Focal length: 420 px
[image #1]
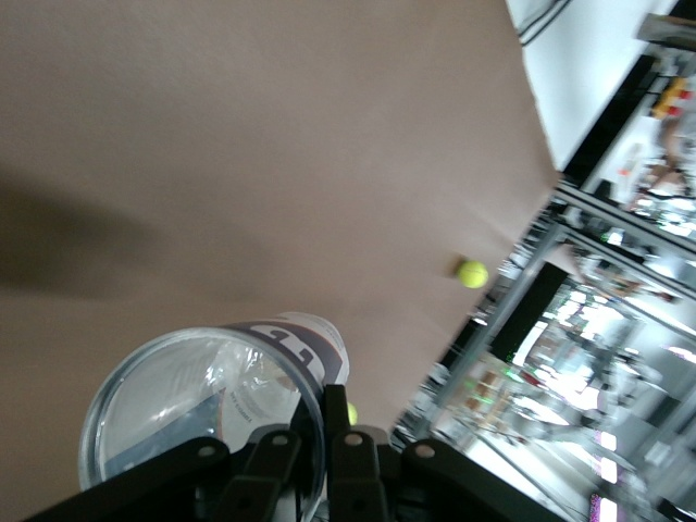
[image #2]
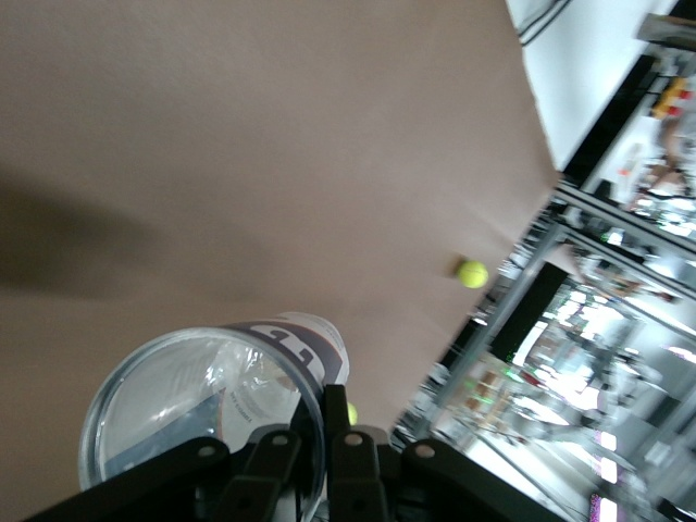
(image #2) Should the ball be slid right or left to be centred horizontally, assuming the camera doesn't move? left
